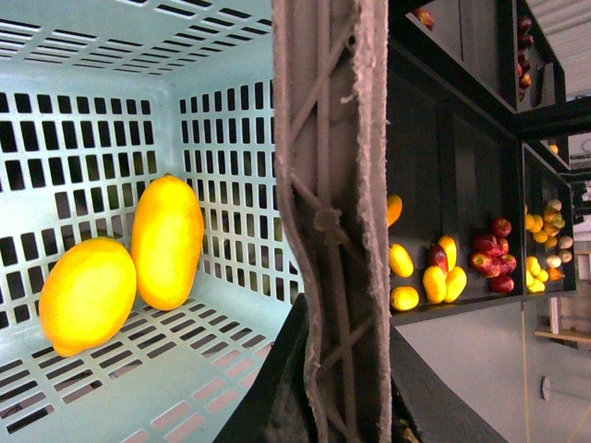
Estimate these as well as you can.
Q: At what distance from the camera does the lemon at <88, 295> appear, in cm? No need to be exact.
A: 25
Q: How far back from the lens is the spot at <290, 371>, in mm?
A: 72
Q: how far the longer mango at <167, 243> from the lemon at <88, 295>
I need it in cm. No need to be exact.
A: 7
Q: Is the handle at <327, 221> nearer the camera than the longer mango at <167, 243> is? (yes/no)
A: yes
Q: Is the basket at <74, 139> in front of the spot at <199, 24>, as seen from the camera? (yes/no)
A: no
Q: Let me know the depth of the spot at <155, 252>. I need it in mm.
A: 290
